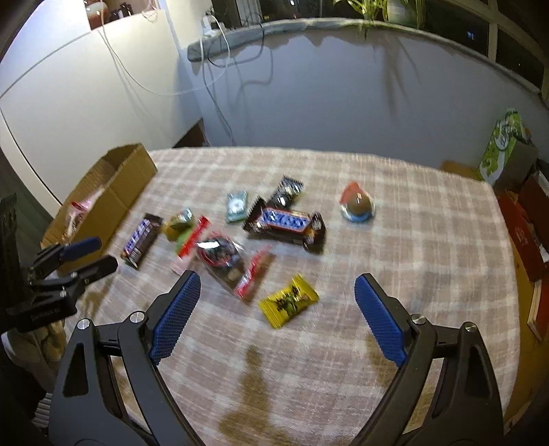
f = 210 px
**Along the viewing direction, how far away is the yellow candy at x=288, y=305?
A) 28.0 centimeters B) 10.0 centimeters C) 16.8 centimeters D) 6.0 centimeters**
C) 16.8 centimeters

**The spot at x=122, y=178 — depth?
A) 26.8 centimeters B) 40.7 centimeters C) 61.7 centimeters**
A) 26.8 centimeters

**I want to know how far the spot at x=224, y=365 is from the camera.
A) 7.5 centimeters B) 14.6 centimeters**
B) 14.6 centimeters

